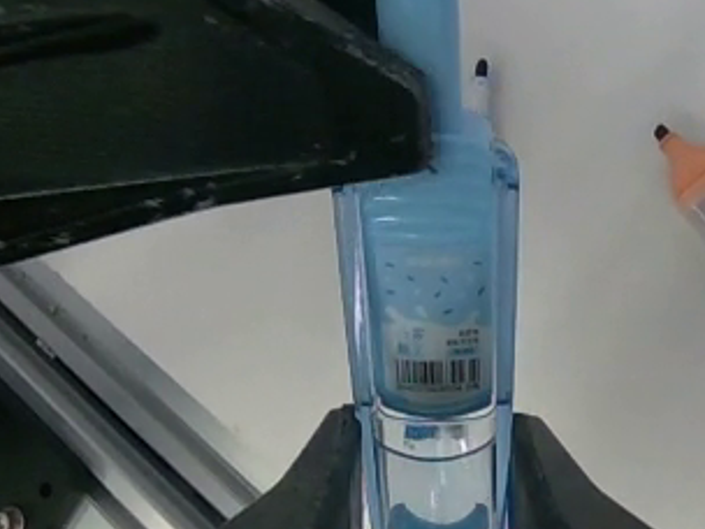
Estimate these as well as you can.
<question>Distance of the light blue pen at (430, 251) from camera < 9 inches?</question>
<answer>yes</answer>
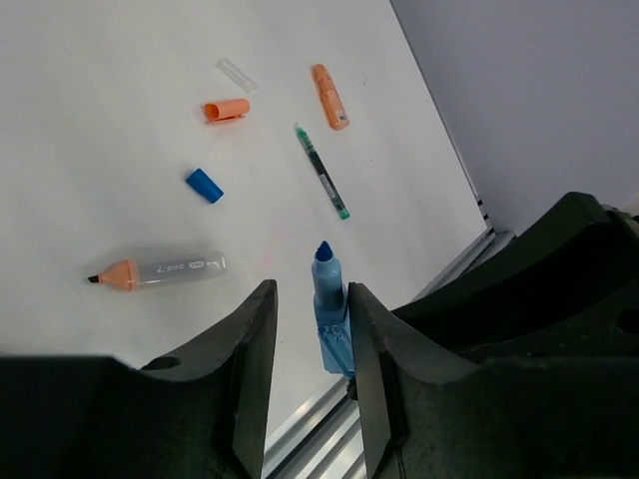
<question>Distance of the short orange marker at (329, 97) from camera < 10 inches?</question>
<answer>no</answer>
